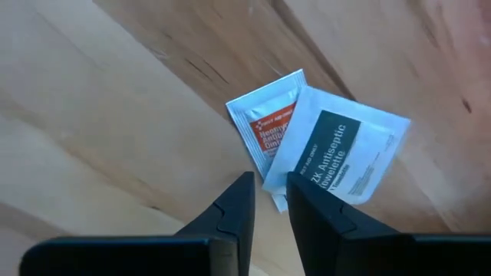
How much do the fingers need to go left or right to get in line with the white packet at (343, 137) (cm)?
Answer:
3.6 cm to the right, more or less.
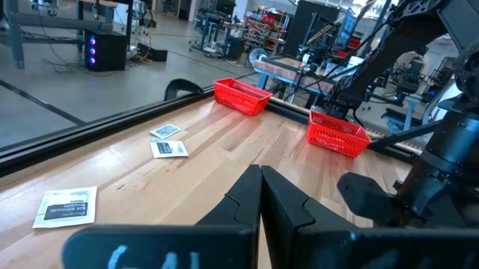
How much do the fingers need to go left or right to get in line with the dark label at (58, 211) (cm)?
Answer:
20.2 cm to the left, more or less.
